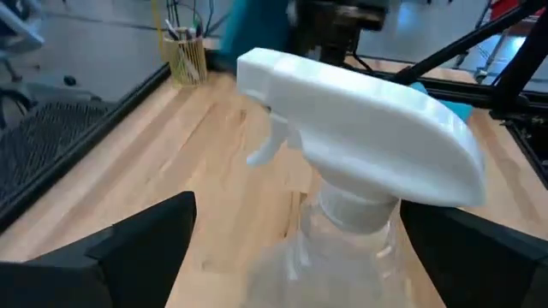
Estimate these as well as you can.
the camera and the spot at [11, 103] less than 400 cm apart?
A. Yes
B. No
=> A
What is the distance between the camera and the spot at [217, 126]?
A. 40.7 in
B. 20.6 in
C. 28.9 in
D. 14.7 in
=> B
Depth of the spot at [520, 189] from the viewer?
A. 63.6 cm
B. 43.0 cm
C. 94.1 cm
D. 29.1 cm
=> B
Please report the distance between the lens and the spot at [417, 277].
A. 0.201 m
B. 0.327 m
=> B
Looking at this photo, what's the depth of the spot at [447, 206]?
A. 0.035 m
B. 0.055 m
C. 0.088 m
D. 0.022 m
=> C
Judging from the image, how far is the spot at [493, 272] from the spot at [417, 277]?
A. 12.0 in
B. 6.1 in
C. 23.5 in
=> A
